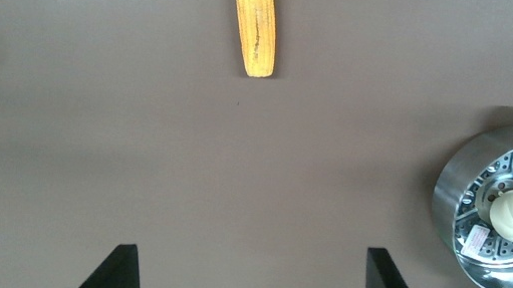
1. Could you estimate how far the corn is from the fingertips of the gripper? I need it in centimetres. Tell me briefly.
Straight-line range from the fingertips to the corn: 37.2 cm.
